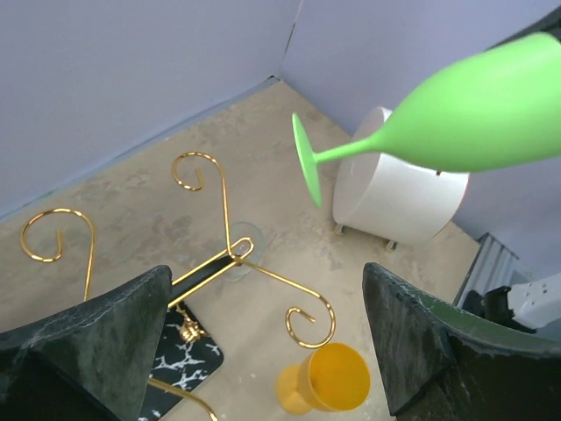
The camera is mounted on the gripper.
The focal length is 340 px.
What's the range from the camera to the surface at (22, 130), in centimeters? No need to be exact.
It's roughly 50 centimeters from the lens.

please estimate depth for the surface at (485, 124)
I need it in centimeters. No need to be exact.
It's about 21 centimeters away.

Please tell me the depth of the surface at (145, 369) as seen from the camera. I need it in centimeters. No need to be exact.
About 12 centimeters.

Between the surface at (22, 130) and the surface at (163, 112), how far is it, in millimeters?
It's about 273 millimeters.

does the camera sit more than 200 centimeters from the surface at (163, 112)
No.

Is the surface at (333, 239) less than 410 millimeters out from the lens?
No.

